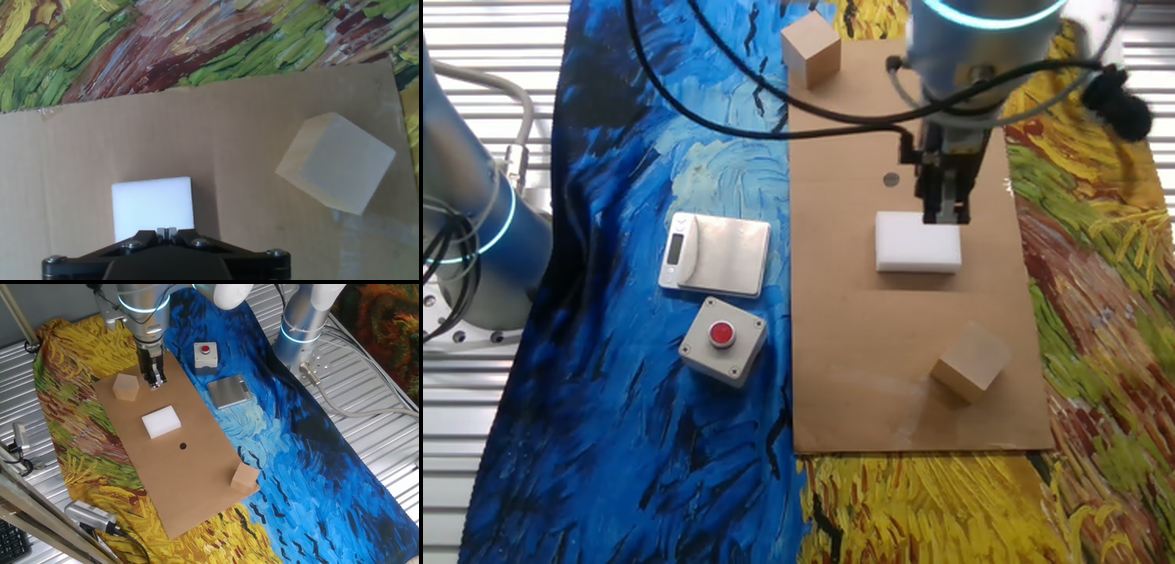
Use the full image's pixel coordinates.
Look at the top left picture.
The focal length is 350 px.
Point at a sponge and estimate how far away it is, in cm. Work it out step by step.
Location: (153, 206)
Opposite edges: (113, 212), (192, 206)
Apparent size = √((192 − 113)² + (212 − 206)²) = 79 px
Real size ≈ 6.8 cm
Depth = focal length × real size ÷ apparent size = 350 × 6.8 ÷ 79 = 30.1 cm
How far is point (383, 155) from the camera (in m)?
0.276
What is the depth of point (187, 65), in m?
0.348
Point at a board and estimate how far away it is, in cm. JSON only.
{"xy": [16, 187], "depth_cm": 33.5}
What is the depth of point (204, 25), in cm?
35.2
